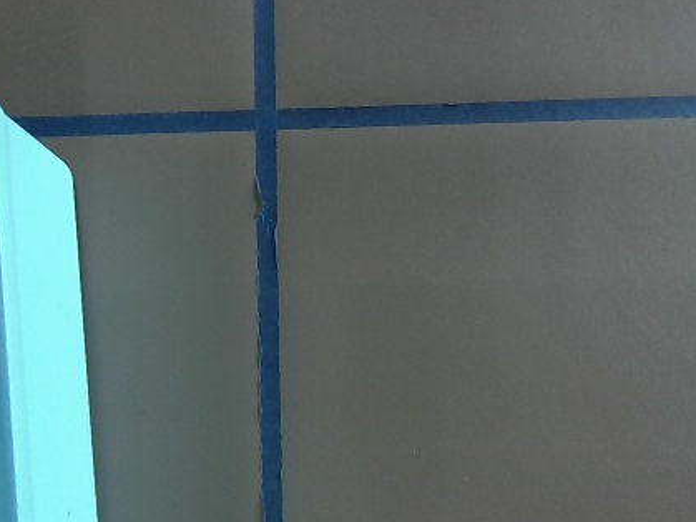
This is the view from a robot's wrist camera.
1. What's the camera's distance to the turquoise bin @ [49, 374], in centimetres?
30.7 cm
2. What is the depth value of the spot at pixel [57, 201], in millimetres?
340 mm
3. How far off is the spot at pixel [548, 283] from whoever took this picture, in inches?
14.5 in
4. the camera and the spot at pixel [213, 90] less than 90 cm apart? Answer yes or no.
yes
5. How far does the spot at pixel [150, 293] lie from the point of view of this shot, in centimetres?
36.9 cm
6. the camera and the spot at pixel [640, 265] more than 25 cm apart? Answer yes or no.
yes
